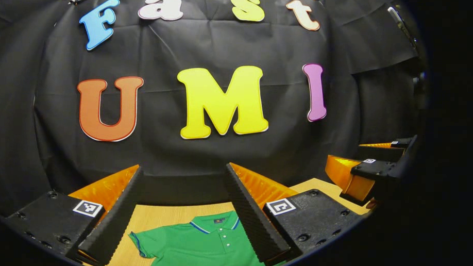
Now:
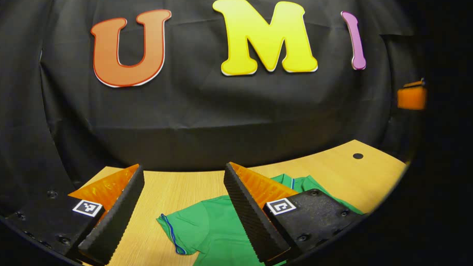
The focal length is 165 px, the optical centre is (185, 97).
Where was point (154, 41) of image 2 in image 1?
[128, 106]
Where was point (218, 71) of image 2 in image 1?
[178, 135]
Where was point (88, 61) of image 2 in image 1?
[75, 114]
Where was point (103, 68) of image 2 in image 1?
[87, 124]
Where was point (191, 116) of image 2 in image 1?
[155, 167]
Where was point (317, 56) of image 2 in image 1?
[269, 117]
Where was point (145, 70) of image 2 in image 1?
[120, 130]
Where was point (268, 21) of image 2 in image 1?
[224, 90]
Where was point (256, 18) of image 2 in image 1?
[214, 87]
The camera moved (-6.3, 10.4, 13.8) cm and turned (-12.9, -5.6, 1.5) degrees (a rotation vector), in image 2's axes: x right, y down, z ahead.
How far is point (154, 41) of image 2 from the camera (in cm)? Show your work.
Match in image 1: (128, 106)
Lens distortion: too large to triangulate
Depth by eye ≈ 48.5 cm
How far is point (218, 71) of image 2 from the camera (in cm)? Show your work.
Match in image 1: (178, 135)
Lens distortion: too large to triangulate
Depth by eye ≈ 45.6 cm
